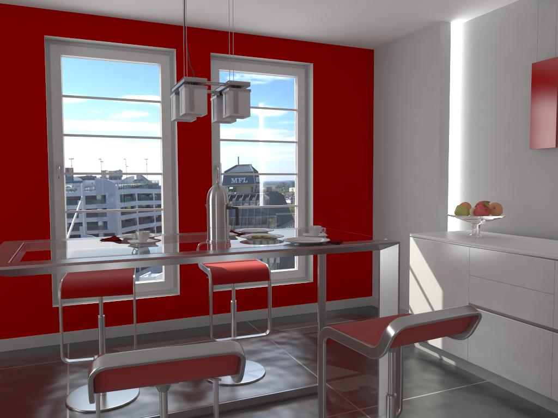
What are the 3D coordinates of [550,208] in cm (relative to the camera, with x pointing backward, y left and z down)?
(-335, -188, 0)

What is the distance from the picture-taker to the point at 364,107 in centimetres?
484

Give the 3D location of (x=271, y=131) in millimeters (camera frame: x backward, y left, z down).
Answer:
(-4593, 75, -733)

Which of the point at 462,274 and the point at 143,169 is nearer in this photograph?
the point at 462,274

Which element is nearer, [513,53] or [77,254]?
[77,254]

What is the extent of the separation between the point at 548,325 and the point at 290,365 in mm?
1636

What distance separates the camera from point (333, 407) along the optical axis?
8.98 feet

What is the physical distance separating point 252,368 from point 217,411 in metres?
1.64

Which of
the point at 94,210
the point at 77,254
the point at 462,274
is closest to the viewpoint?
the point at 77,254

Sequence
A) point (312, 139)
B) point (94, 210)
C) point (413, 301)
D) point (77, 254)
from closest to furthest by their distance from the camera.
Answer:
point (77, 254) → point (413, 301) → point (94, 210) → point (312, 139)

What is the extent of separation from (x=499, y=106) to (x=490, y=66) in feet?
1.11

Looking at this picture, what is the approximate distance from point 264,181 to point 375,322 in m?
2.88

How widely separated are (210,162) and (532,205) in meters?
2.58

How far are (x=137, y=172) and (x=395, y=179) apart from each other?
93.2 inches

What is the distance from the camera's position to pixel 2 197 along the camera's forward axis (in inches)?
143

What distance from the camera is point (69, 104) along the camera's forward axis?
12.8ft

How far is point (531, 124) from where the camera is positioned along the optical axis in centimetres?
340

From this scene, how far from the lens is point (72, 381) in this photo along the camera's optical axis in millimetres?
3112

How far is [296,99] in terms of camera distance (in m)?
4.68

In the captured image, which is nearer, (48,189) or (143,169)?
(48,189)

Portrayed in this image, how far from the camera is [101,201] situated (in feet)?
13.2

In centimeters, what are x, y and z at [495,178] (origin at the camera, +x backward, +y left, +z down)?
(-377, -169, -24)

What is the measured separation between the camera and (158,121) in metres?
4.17
